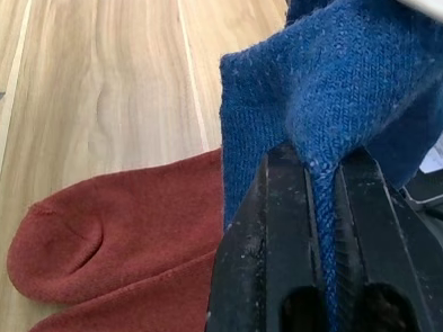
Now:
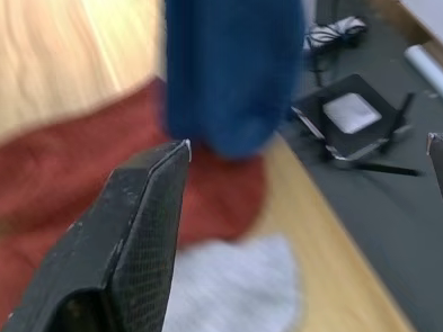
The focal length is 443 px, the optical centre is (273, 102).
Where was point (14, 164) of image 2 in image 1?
[73, 227]
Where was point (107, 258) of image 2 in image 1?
on the gripper
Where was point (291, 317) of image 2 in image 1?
out of view
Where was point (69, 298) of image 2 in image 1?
on the gripper
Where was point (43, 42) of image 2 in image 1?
[130, 59]
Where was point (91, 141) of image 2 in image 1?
[165, 211]
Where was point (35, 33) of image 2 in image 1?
[124, 46]
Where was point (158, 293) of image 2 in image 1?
on the gripper
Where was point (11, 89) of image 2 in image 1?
[88, 114]
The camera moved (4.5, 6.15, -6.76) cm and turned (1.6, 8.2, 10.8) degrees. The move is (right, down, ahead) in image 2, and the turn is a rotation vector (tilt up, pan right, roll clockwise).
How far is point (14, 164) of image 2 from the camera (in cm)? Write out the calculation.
Match in image 1: (73, 227)
Lens distortion: small
With the camera's turn undone = (73, 227) rotated by (-1.6, -8.2, -10.8) degrees = (20, 295)
Disparity in y = 295 - 164 = 131 px
Pixels from centre = 295 - 102 = 193 px
Depth = (focal length × move down - pixels from centre × move ahead) / disparity = (443 × 6.15 - 193 × (-6.76)) / 131 = (2724.45 - (-1304.68)) / 131 = 4029.13 / 131 = 30.8 cm
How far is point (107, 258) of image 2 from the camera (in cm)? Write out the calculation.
Match in image 1: it moves with the camera, so can't triangulate
Estimated depth ≈ 6.1 cm
